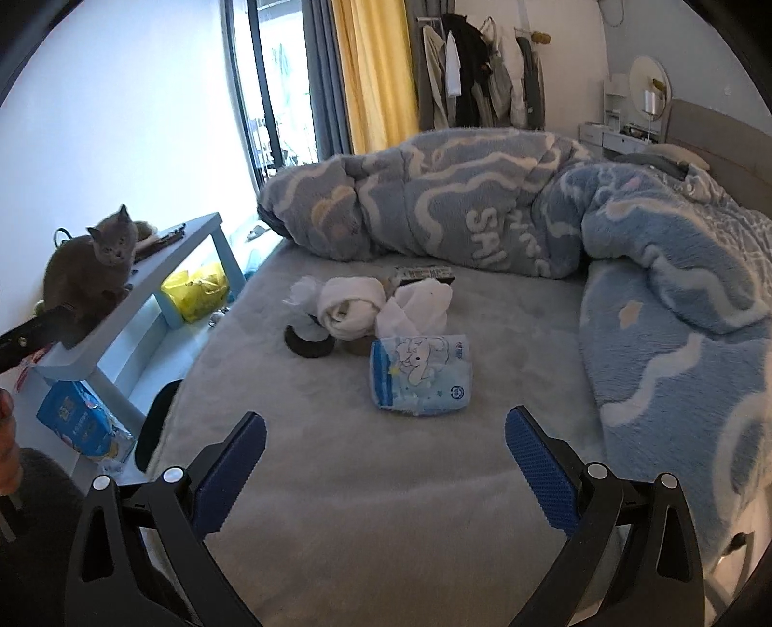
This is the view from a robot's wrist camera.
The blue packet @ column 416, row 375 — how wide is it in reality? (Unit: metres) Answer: approx. 0.077 m
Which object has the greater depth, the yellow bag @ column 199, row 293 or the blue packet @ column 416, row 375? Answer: the yellow bag
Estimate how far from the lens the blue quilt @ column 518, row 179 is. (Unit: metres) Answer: approx. 0.377 m
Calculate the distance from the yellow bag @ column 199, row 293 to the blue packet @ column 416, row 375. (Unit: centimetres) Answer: approx. 128.4 cm
